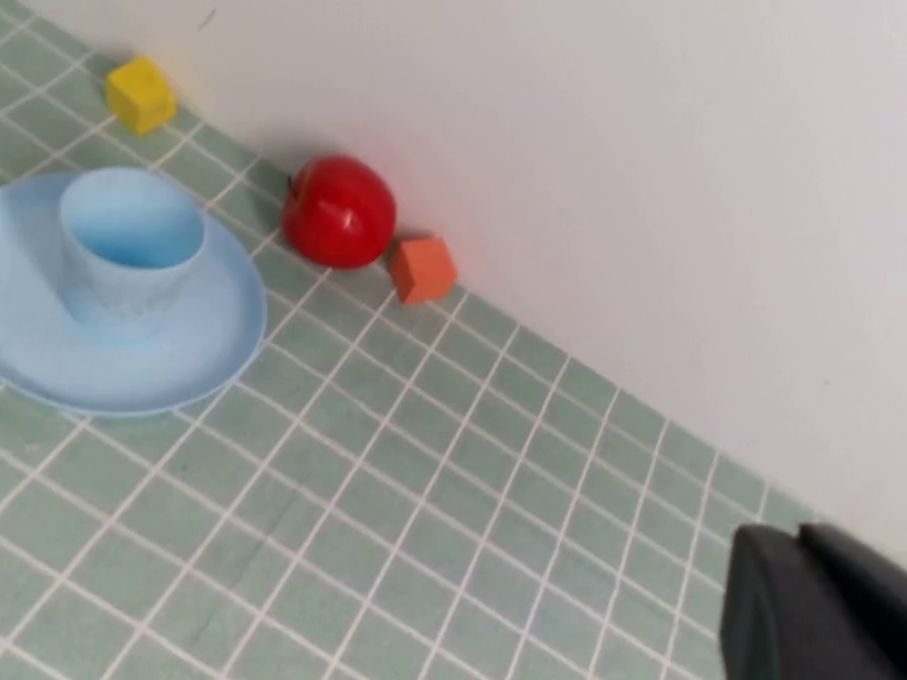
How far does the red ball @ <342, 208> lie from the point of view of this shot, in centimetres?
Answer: 60.0 cm.
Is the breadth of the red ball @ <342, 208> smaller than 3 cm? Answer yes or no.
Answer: No.
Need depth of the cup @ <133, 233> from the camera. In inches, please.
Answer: 20.8 in.
